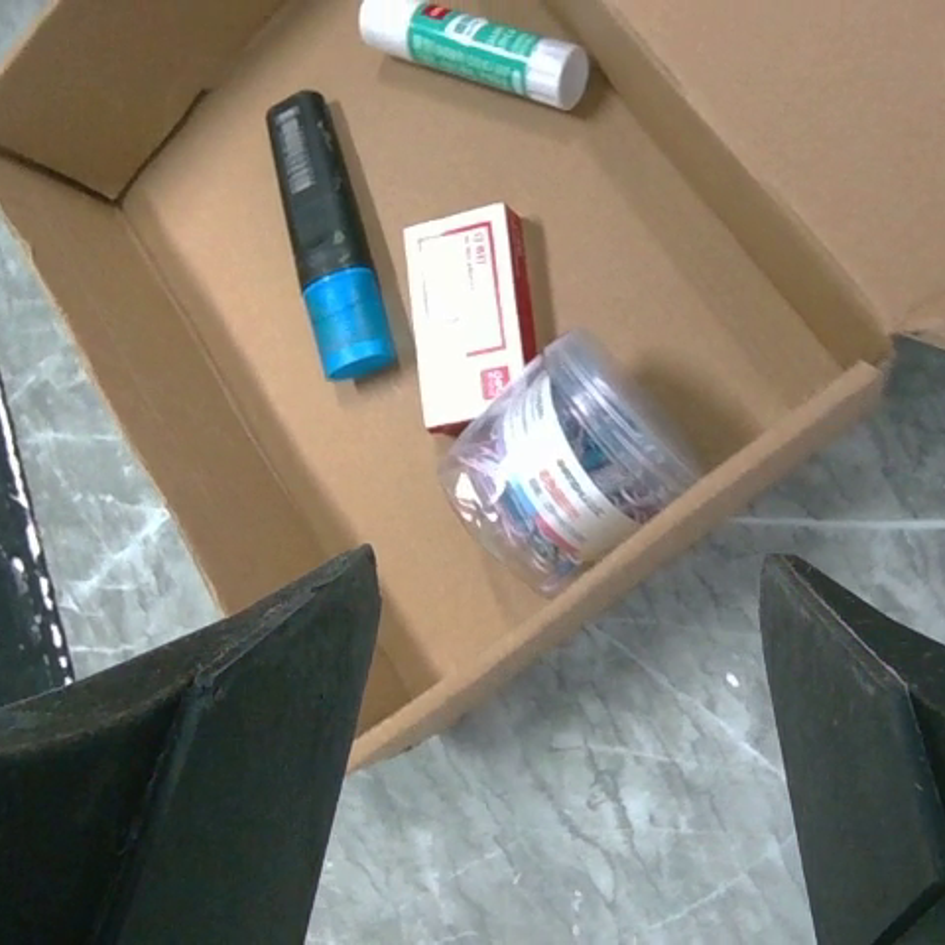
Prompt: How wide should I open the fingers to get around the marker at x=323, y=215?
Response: 26 millimeters.

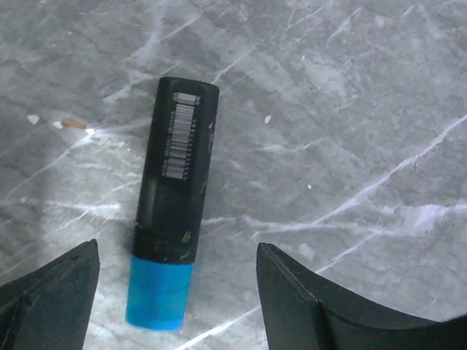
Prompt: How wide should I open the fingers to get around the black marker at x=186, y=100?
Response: 26 millimeters.

